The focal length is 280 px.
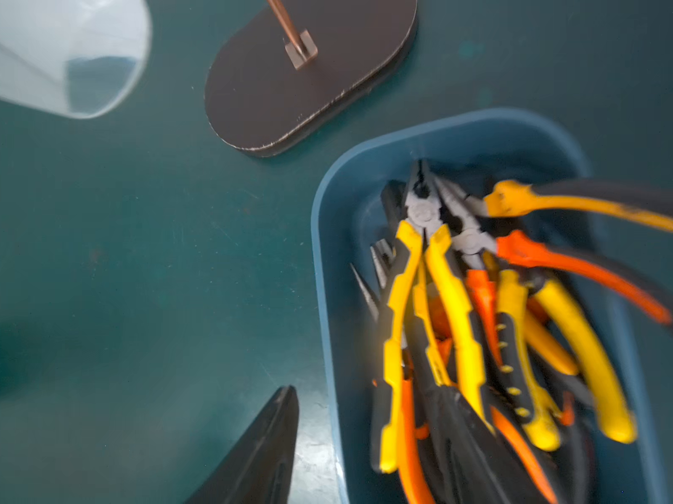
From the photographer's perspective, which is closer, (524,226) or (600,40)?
(524,226)

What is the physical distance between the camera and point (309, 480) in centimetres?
24.8

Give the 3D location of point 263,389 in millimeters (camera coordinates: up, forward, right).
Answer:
(-118, 269, -66)

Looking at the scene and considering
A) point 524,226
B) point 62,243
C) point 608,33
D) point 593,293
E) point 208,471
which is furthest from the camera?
point 62,243

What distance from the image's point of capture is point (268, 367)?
269mm

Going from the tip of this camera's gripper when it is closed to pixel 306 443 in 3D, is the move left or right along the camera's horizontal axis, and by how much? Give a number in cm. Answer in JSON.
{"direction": "left", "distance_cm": 3.8}

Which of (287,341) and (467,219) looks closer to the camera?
(467,219)

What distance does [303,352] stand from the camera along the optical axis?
0.260 metres

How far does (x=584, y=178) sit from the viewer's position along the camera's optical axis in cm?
12.5

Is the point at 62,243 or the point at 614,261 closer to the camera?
the point at 614,261

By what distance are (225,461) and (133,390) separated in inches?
12.75

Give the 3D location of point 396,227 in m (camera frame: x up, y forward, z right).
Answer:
(0.017, 0.200, 0.044)

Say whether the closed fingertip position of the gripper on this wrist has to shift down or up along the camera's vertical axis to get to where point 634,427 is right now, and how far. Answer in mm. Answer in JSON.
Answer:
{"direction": "down", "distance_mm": 29}

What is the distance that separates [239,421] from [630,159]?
381mm

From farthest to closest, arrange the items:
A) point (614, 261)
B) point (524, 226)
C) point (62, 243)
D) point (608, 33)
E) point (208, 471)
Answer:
point (62, 243) → point (208, 471) → point (608, 33) → point (524, 226) → point (614, 261)

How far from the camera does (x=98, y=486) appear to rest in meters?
0.320

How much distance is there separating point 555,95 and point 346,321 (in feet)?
0.767

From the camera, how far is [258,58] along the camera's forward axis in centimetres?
28.5

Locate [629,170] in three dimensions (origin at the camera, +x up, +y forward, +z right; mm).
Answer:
(56, 191, 216)

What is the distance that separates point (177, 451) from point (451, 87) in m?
0.409

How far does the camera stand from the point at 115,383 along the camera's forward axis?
325 mm

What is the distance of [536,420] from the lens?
0.131 meters

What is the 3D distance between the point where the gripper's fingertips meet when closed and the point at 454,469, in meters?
0.027

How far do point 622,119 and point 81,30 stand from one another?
0.625 metres

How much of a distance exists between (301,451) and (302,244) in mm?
170

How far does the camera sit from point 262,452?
73 mm

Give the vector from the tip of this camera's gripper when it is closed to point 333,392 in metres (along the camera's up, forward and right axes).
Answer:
(-0.032, 0.083, -0.014)
